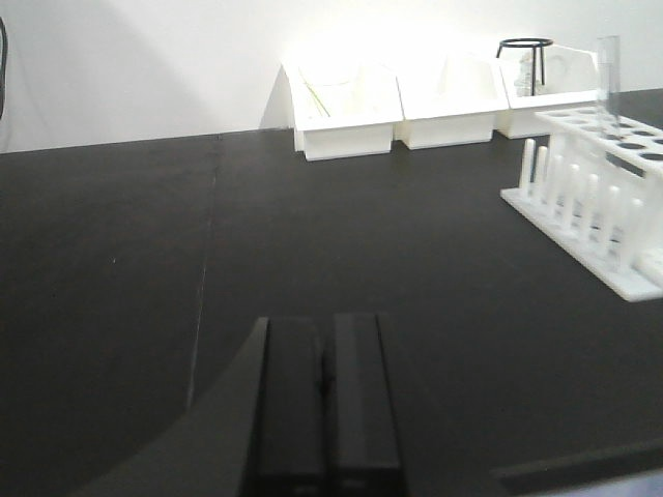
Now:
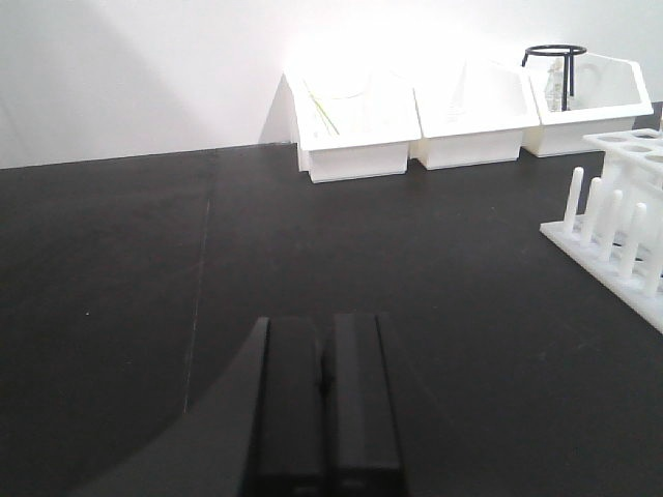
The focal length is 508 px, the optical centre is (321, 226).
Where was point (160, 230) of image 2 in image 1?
[173, 199]
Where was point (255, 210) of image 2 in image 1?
[256, 183]
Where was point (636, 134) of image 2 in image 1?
[580, 111]
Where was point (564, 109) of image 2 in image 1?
[532, 95]
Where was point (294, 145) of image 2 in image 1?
[291, 129]
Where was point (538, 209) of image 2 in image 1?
[501, 179]
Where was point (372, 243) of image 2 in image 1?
[357, 208]
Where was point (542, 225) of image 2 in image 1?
[502, 191]
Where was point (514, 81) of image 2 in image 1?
[487, 70]
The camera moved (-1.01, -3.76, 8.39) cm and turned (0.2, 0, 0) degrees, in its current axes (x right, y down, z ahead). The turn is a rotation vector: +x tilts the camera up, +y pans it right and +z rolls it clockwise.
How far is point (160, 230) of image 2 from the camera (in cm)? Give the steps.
In image 1: (173, 199)
Lens distortion: small
With the camera's turn undone = (173, 199) rotated by (-0.2, 0, 0) degrees = (173, 201)
Parallax in y = 201 - 230 = -29 px
Pixels from centre = 201 - 226 = -25 px
Depth = (focal length * move down - pixels from centre * move ahead) / parallax = (508 * (-3.76) - (-25) * 8.39) / (-29) = (-1910.08 - (-209.75)) / (-29) = -1700.33 / (-29) = 58.6 cm
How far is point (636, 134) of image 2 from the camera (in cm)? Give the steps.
In image 1: (580, 111)
Lens distortion: small
With the camera's turn undone = (580, 111) rotated by (-0.2, 0, 0) degrees = (580, 113)
Parallax in x = 580 - 636 = -56 px
Pixels from centre = 580 - 321 = 259 px
Depth = (focal length * move right - pixels from centre * move ahead) / parallax = (508 * (-1.01) - 259 * 8.39) / (-56) = (-513.08 - 2173.01) / (-56) = -2686.09 / (-56) = 48.0 cm
